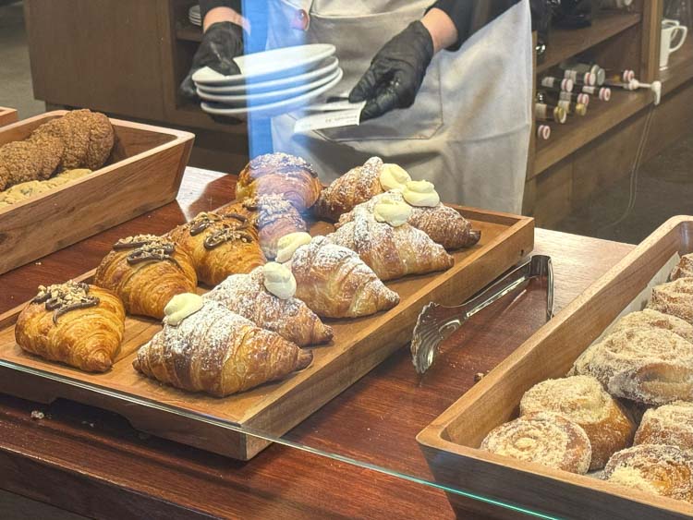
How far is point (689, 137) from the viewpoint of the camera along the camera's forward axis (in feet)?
2.61

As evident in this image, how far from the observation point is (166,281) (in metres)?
0.85

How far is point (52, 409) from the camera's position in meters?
0.79

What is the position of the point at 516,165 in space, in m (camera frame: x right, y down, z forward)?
(0.19, -0.11, 1.06)

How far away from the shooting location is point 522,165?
1033 mm

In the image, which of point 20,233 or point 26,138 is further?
point 26,138

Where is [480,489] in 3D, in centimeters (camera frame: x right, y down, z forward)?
(8, 13, 55)

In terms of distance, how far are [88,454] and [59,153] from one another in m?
0.58

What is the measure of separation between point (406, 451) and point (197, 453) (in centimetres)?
19

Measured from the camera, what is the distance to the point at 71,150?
47.7 inches

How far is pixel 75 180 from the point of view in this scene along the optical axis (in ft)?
3.66

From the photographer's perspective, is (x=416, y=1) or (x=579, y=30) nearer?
(x=579, y=30)

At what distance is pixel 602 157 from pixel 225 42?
0.38 meters

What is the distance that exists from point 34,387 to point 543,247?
0.51 metres

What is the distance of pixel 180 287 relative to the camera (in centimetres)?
85

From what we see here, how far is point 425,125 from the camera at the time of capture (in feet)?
3.66

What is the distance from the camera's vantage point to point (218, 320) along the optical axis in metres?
0.73

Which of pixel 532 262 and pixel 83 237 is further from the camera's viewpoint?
pixel 83 237

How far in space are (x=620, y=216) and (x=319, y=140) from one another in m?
0.37

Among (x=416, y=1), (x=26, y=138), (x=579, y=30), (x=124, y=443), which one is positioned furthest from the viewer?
(x=26, y=138)

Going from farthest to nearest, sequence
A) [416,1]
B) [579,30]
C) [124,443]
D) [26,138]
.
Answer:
[26,138] → [416,1] → [579,30] → [124,443]

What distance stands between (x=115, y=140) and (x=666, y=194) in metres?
0.72

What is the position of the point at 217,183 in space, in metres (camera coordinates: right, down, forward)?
(-0.17, -0.10, 1.27)
